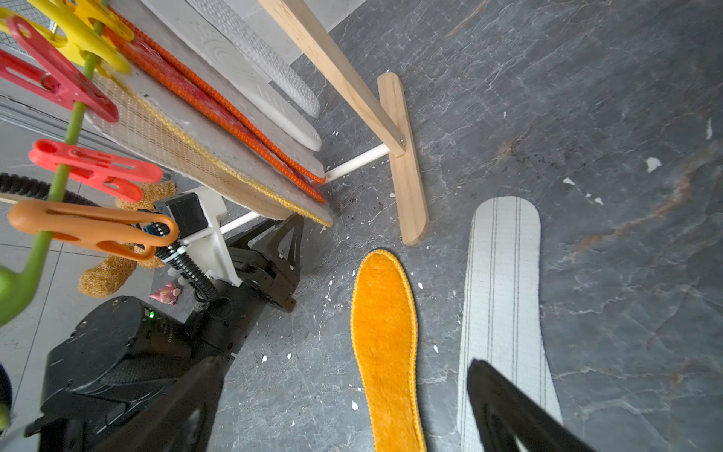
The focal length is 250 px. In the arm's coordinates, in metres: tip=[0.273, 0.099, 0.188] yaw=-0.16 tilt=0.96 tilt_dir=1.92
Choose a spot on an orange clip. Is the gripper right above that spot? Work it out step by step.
Orange clip: at (89, 226)
Going straight down, the gripper lands at: (460, 342)
Error right in the image: about -0.104 m
Error up in the image: about 0.054 m
Image right, in the arm's axes = (cos(yaw), sin(yaw)) = (cos(-0.16), sin(-0.16)) = (0.987, -0.159)
Image up, in the arm's axes = (-sin(yaw), cos(yaw)) = (0.159, 0.987)
Move = error right * image right + error up * image up = -0.104 * (0.987, -0.159) + 0.054 * (0.159, 0.987) = (-0.094, 0.070) m
Goal = tip + move = (0.273, 0.099) + (-0.094, 0.070) = (0.179, 0.169) m
Length of the move = sqrt((-0.094)^2 + 0.070^2) = 0.117 m
Lined up (within 0.02 m)? 0.117 >= 0.02, so no
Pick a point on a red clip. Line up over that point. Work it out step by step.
Red clip: at (101, 170)
Going straight down, the gripper lands at: (460, 342)
Error right in the image: about -0.115 m
Error up in the image: about 0.086 m
Image right, in the arm's axes = (cos(yaw), sin(yaw)) = (cos(-0.16), sin(-0.16)) = (0.987, -0.159)
Image up, in the arm's axes = (-sin(yaw), cos(yaw)) = (0.159, 0.987)
Move = error right * image right + error up * image up = -0.115 * (0.987, -0.159) + 0.086 * (0.159, 0.987) = (-0.100, 0.103) m
Goal = tip + move = (0.273, 0.099) + (-0.100, 0.103) = (0.173, 0.202) m
Length of the move = sqrt((-0.100)^2 + 0.103^2) = 0.144 m
Lined up before moving (within 0.02 m)? 0.144 >= 0.02, so no
